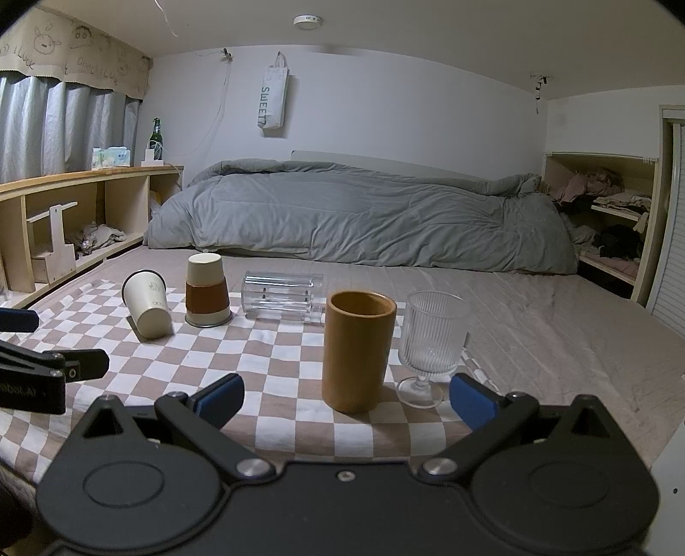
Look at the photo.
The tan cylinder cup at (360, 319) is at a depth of 29.1 cm.
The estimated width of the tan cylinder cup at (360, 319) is 6.6 cm.
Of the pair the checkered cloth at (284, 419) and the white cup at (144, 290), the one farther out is the white cup.
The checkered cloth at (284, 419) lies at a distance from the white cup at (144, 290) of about 30.5 cm.
